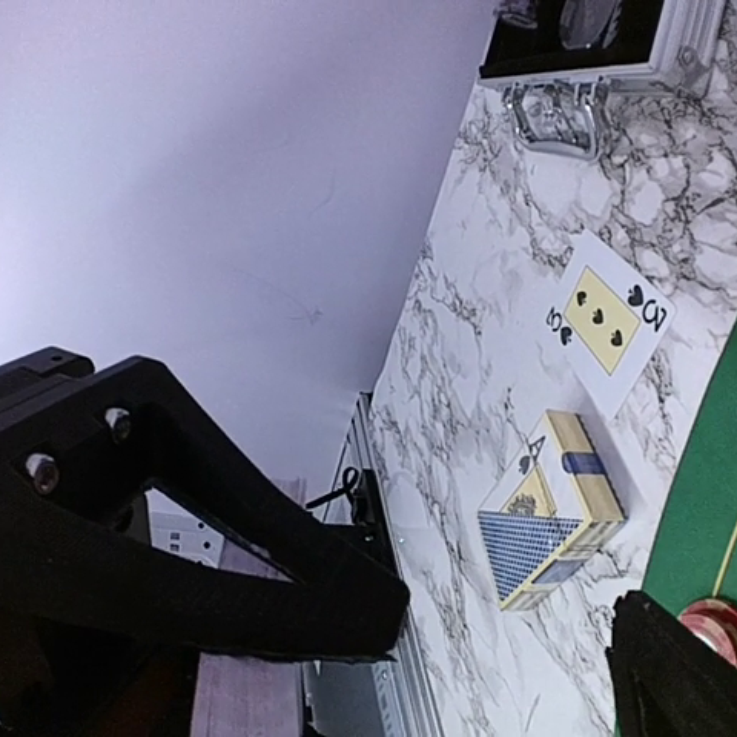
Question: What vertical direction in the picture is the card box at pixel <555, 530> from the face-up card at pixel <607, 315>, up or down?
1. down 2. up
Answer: 1

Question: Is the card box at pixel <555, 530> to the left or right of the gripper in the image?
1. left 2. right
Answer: 2

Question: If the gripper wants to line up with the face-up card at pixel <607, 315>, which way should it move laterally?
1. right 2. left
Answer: 1

